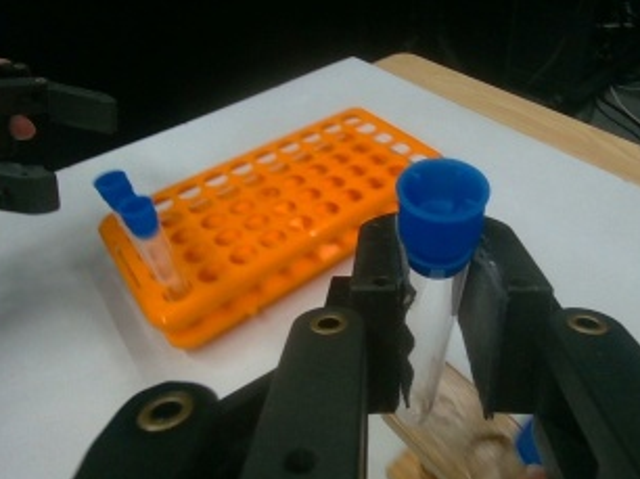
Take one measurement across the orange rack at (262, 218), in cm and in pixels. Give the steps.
True span ≈ 23.8 cm
Edge pixels: (132, 292), (416, 140)
Apparent span = √((416 - 132)² + (292 - 140)²) = 322 px
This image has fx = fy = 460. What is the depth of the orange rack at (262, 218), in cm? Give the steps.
Depth = focal length × true span / apparent span = 460 × 23.8 / 322 = 34.0 cm
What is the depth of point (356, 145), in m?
0.388
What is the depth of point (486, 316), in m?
0.079
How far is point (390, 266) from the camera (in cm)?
8.0
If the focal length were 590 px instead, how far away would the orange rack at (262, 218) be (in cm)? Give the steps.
Depth = focal length × true span / apparent span = 590 × 23.8 / 322 = 43.6 cm
